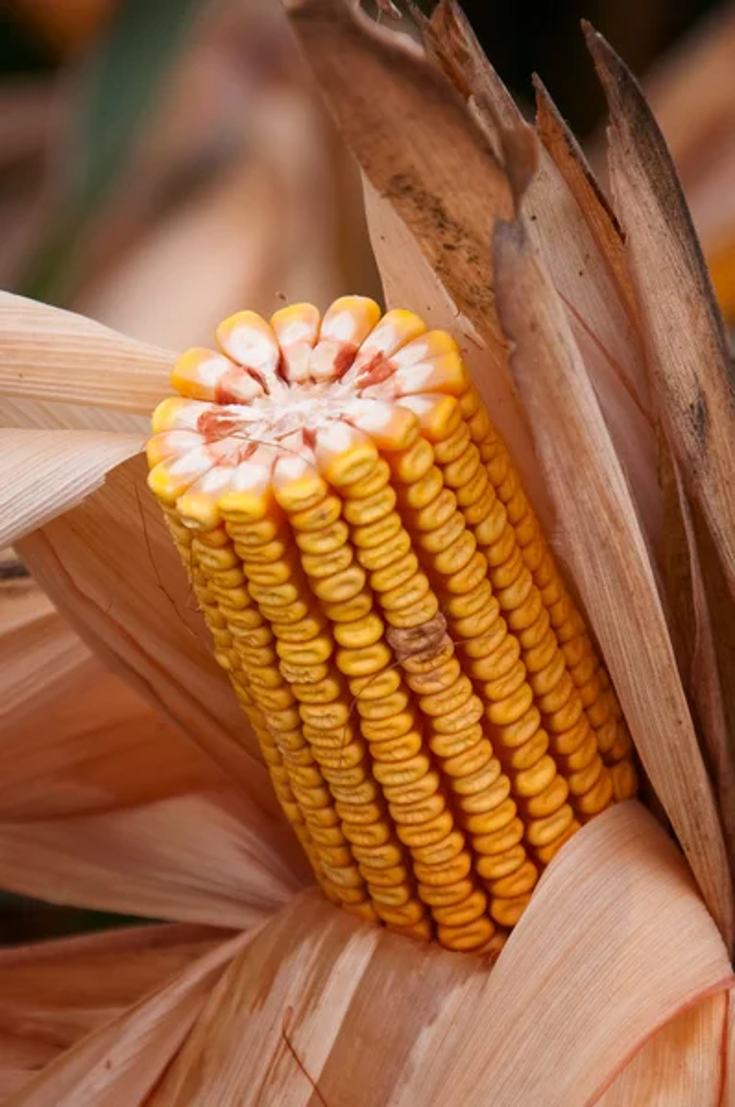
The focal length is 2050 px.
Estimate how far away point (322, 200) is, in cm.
46.8
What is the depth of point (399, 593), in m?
0.306
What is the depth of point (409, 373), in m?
0.307
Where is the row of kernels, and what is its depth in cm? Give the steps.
Position in the image: (462, 698)
Opposite edges: (421, 440), (506, 923)
Apparent size = √((506 − 421)² + (923 − 440)²) = 490 px
True size ≈ 7.7 cm
Distance from the camera = focal length × true size / apparent size = 2050 × 7.7 / 490 = 32.2 cm
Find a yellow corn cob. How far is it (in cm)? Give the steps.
Position in the image: (386, 613)
Opposite edges: (253, 314), (514, 923)
Apparent size = √((514 − 253)² + (923 − 314)²) = 663 px
True size ≈ 10.2 cm
Distance from the camera = focal length × true size / apparent size = 2050 × 10.2 / 663 = 31.5 cm
